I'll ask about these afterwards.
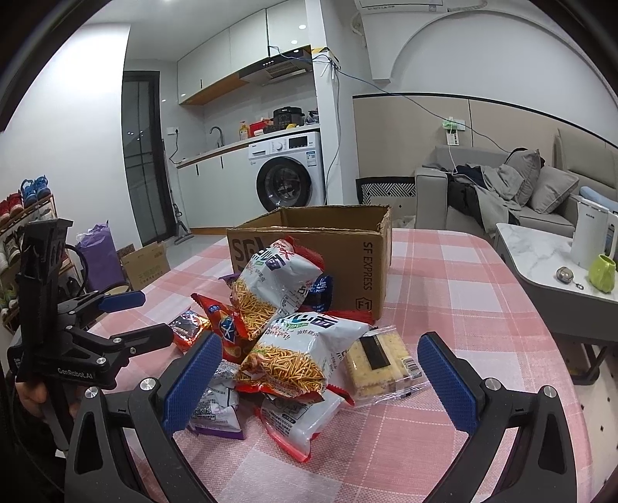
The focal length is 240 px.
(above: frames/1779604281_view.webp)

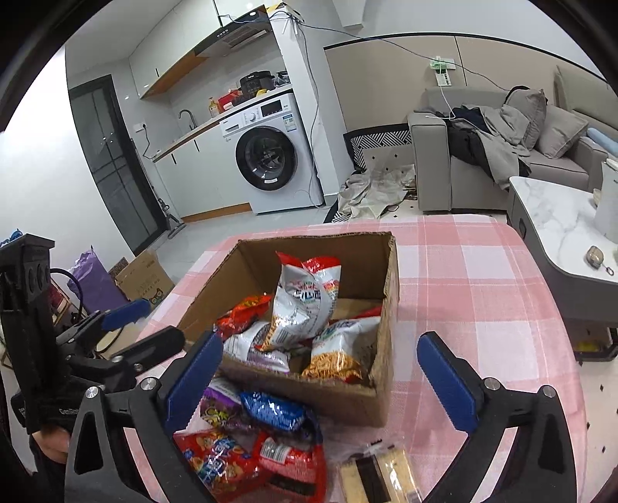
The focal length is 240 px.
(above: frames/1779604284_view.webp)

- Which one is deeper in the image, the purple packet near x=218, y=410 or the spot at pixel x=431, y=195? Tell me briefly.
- The spot at pixel x=431, y=195 is more distant.
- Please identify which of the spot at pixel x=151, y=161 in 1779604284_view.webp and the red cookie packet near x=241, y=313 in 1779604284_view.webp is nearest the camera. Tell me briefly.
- Should be the red cookie packet near x=241, y=313 in 1779604284_view.webp.
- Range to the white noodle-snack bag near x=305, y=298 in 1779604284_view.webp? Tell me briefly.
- Looks like 0.7ft.
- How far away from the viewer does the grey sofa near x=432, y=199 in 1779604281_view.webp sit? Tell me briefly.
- Approximately 4.3ft.
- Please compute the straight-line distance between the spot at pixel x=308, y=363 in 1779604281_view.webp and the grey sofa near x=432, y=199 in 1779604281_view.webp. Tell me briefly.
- That's roughly 4.7ft.
